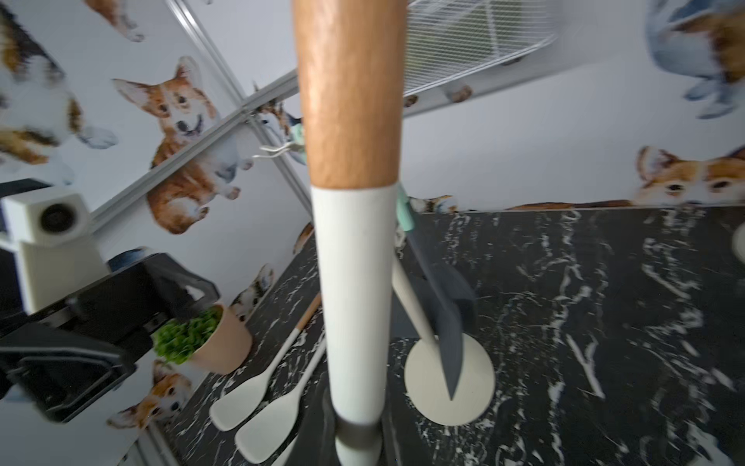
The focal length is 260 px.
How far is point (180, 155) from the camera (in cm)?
67.7
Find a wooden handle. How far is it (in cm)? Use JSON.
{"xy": [350, 34], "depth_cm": 4.1}
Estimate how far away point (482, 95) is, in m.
0.494
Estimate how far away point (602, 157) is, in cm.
46.7
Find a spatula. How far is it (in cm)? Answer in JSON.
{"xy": [236, 405], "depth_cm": 53.0}
